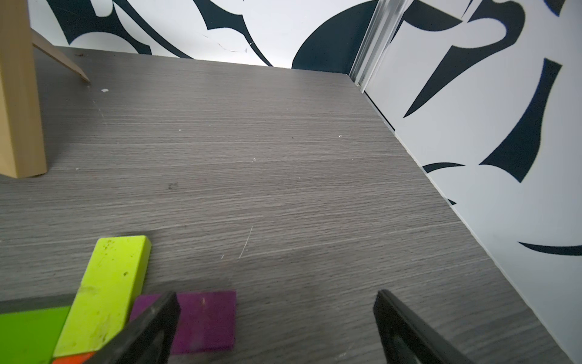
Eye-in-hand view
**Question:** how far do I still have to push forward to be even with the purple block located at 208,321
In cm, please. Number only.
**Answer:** 1.1

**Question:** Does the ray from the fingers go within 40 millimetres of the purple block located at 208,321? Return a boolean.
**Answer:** False

